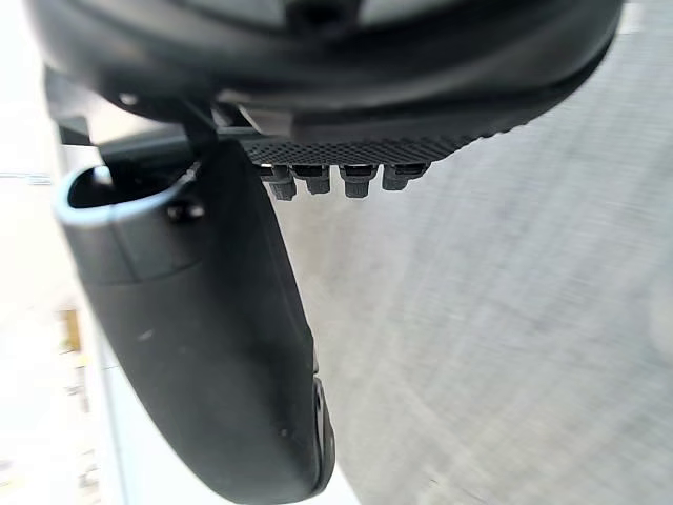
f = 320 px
Depth reading at the spot at (x=231, y=374)?
Answer:
60mm
Camera distance of the spot at (x=396, y=435)?
Answer:
1046mm
How much distance separates the camera from the spot at (x=509, y=420)?
Answer:
722mm
How far into the scene is the spot at (x=273, y=359), counting from the camera?
Answer:
64mm
I want to know how far the spot at (x=413, y=157) is from the camera.
Answer:
93mm
